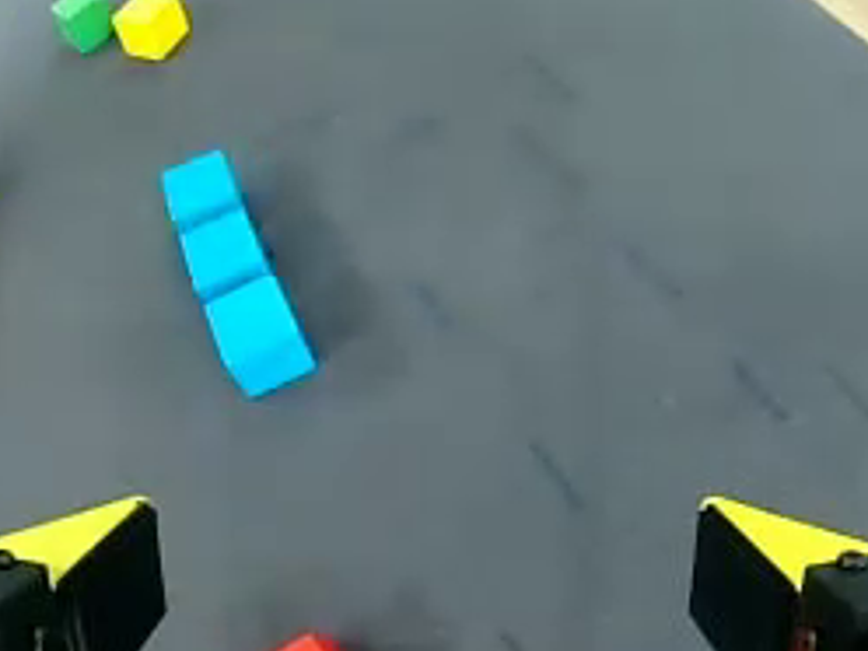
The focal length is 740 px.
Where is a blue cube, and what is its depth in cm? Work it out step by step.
Location: (257, 330)
Edges: (235, 288), (280, 383)
Span in the image = √((280 - 235)² + (383 - 288)²) = 105 px
Physical span ≈ 4.0 cm
Depth = focal length × physical span / span in the image = 740 × 4.0 / 105 = 28.2 cm
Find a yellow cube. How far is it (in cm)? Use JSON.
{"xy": [155, 22], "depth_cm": 39.4}
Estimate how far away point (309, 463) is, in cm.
26.5
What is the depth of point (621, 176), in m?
0.330
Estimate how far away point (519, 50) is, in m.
0.384
